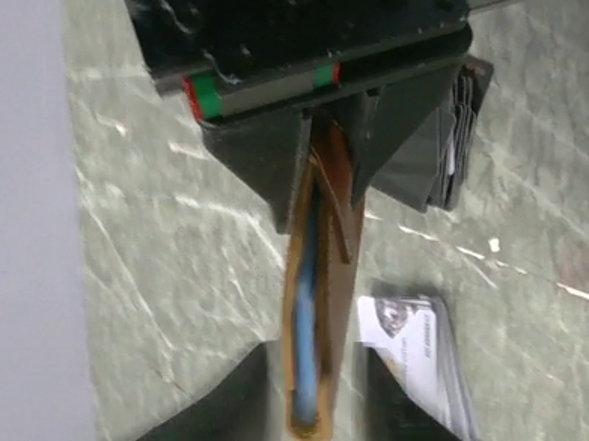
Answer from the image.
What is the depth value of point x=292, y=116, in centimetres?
~14.1 centimetres
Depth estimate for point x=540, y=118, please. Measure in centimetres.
~29.9 centimetres
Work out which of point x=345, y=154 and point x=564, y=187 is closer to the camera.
point x=345, y=154
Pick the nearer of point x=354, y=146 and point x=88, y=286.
point x=354, y=146
